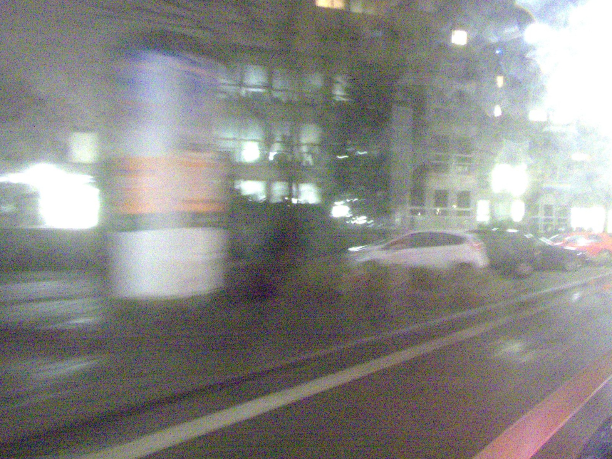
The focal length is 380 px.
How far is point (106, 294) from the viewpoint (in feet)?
24.5

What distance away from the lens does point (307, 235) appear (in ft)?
46.1

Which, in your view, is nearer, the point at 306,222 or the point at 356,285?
the point at 356,285

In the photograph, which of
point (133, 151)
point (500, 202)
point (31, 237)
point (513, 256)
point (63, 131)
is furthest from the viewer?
point (500, 202)

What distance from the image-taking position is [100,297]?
284 inches

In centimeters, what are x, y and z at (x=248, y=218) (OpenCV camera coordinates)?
(-184, -36, 1245)

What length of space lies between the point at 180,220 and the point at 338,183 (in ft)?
34.7

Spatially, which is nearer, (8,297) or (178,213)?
(178,213)

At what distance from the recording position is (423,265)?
8.74 metres

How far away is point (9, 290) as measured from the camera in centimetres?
766

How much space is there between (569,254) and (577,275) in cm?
197

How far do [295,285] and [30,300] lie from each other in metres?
4.70

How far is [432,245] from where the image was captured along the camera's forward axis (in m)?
10.1

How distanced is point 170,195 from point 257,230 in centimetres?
694

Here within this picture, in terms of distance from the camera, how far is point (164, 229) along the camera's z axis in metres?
5.78

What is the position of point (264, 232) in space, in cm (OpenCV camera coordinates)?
(-138, 10, 1277)

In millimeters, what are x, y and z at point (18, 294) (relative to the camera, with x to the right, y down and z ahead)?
(-5278, 1157, 7187)

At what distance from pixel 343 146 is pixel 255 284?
9.34 metres

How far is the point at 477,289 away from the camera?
7812 mm

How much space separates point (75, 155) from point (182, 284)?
5843mm

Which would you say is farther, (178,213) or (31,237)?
(31,237)

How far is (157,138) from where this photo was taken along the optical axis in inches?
226

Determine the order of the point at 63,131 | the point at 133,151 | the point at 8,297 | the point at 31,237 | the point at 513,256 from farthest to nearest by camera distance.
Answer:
1. the point at 31,237
2. the point at 513,256
3. the point at 63,131
4. the point at 8,297
5. the point at 133,151
